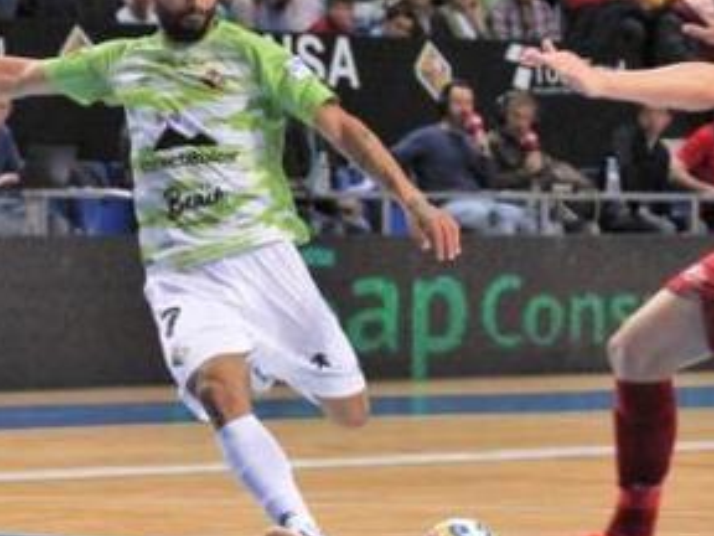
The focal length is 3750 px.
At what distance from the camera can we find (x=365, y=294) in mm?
28747

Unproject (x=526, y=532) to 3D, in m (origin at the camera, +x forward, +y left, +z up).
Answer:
(14.92, -0.67, -1.05)

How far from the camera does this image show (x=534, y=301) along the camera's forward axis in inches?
1184

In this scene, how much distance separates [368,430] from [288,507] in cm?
936

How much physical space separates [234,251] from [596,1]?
754 inches

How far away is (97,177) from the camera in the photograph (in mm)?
27878

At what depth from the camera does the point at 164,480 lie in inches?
710

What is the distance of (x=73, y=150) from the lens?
90.9ft

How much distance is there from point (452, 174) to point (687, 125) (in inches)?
170

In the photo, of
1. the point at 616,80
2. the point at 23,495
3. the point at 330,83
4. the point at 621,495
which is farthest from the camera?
the point at 330,83

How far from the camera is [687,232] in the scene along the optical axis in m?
31.3

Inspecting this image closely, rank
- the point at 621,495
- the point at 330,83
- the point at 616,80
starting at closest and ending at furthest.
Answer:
the point at 616,80, the point at 621,495, the point at 330,83

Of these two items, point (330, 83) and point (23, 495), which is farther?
point (330, 83)

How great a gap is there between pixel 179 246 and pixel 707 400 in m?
13.5

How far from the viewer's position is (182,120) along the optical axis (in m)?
13.1

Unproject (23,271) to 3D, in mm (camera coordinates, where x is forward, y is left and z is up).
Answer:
(27081, 2414, -27)

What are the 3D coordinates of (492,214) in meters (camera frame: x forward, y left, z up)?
(29.60, -1.06, 0.42)

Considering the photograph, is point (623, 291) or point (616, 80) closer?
point (616, 80)

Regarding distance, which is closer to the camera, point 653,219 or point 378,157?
point 378,157

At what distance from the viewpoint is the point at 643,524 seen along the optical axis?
41.1ft

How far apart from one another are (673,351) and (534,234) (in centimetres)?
1762

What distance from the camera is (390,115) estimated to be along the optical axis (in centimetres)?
2953

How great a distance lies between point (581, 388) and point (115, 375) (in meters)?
3.45
